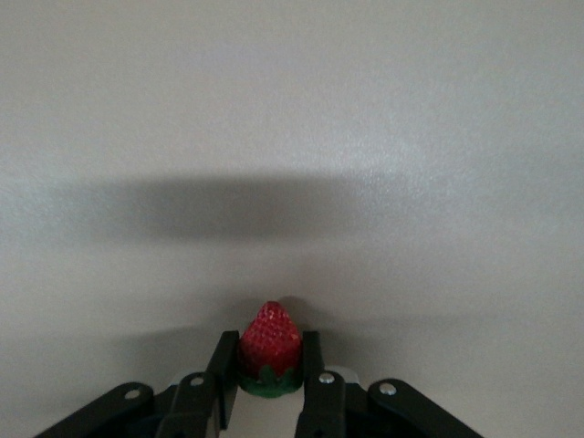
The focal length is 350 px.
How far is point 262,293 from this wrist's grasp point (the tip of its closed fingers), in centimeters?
2.6

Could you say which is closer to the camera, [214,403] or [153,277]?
[214,403]

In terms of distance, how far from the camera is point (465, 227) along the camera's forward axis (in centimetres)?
16.2

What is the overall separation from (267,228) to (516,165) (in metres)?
0.117

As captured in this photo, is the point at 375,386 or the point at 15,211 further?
the point at 15,211

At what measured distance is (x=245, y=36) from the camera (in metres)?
0.157

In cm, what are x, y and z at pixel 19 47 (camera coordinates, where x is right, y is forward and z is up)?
(-12.5, 16.0, 7.9)

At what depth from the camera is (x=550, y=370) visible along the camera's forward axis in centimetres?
16.6

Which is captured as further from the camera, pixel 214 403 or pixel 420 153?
pixel 420 153

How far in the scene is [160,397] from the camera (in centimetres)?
11.5

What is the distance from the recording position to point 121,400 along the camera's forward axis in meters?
0.105

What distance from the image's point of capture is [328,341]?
0.553 ft

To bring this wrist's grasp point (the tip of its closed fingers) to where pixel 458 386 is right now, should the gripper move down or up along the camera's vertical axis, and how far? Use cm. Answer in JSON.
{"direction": "down", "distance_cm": 2.0}

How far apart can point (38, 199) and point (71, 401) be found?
0.100 metres

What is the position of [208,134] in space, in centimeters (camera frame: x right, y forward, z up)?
(-3.9, 16.1, 3.9)

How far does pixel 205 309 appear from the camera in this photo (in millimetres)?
168

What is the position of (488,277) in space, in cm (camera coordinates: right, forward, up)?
(9.0, 16.3, -2.7)

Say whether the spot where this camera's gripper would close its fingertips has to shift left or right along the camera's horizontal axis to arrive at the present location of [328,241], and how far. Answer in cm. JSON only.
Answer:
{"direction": "right", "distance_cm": 2.6}

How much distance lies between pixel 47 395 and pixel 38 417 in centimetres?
1.2

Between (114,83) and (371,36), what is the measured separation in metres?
0.118

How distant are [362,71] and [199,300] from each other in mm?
130

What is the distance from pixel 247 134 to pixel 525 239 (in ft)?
0.447

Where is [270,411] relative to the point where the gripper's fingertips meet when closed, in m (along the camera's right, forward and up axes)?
(-0.001, 0.008, -0.034)

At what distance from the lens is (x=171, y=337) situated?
0.557 ft

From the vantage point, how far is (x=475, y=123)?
0.158 m
